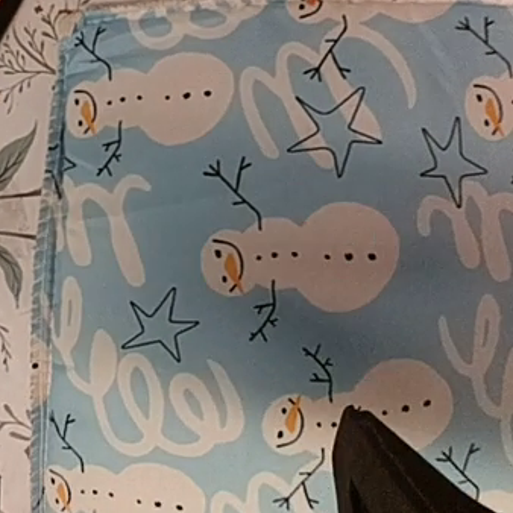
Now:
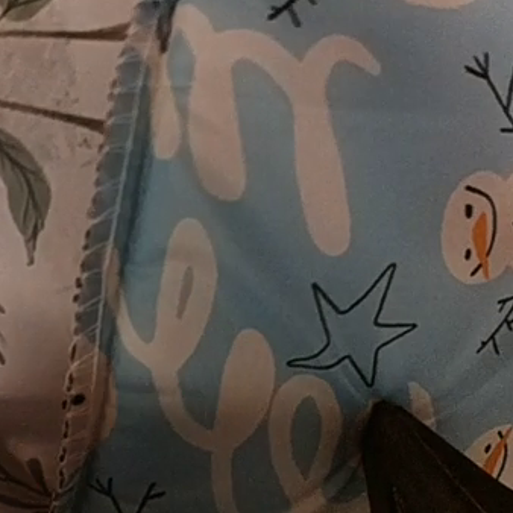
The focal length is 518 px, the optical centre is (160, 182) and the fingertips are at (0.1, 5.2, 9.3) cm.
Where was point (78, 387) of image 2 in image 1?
[34, 360]
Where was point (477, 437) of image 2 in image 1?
[272, 402]
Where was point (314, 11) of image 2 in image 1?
[118, 165]
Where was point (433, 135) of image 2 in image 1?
[184, 219]
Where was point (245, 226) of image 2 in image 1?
[93, 277]
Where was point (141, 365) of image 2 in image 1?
[58, 349]
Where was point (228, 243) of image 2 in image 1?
[86, 286]
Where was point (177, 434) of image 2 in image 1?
[75, 386]
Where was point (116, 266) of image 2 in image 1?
[47, 302]
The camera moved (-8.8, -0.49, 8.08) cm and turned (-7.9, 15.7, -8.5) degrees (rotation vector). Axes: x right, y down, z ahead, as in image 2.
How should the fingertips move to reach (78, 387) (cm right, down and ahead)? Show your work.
In image 1: (34, 360)
Lens distortion: noticeable, but triangulation still works here
With the camera's turn undone = (34, 360) rotated by (7.9, -15.7, 8.5) degrees = (-146, 266)
Parallax in x = -146 − 78 = -224 px
Pixels from centre = -146 − 160 = -306 px
Depth = (focal length × move right − pixels from centre × move ahead) / parallax = (518 × (-8.8) − (-306) × 8.08) / (-224) = (-4558.4 − (-2472.48)) / (-224) = -2085.92 / (-224) = 9.3 cm
Right of the camera ≈ -1.6 cm
Down from the camera ≈ 3.9 cm
From the fingertips = (right, down, depth) − fingertips = (-1.6, 3.9, 9.3) − (0.1, 5.2, 9.3) = (-1.7, -1.3, 0.0) cm
Between the fingers? maybe
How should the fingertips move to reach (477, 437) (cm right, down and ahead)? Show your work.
In image 1: (272, 402)
Lens distortion: too large to triangulate
Estimated depth ≈ 8.7 cm
Right of the camera ≈ 6.8 cm
Down from the camera ≈ 5.5 cm
From the fingertips = (right, down, depth) − fingertips = (6.8, 5.5, 8.7) − (0.1, 5.2, 9.3) = (6.7, 0.3, -0.6) cm
Between the fingers? no
